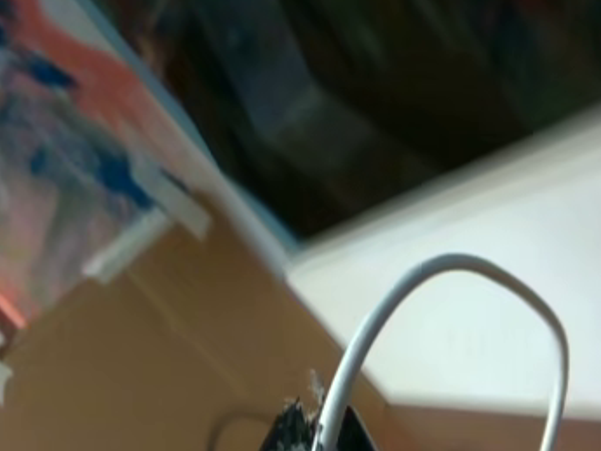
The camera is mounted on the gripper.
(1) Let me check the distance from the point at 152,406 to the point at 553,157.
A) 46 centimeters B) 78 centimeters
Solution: B) 78 centimeters
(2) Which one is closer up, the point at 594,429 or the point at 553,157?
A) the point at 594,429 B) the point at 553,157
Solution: B) the point at 553,157
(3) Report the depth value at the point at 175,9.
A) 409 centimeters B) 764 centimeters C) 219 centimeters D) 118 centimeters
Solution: D) 118 centimeters
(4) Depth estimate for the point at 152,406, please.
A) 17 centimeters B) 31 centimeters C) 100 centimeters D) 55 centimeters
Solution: C) 100 centimeters
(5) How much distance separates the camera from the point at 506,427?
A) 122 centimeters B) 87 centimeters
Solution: B) 87 centimeters
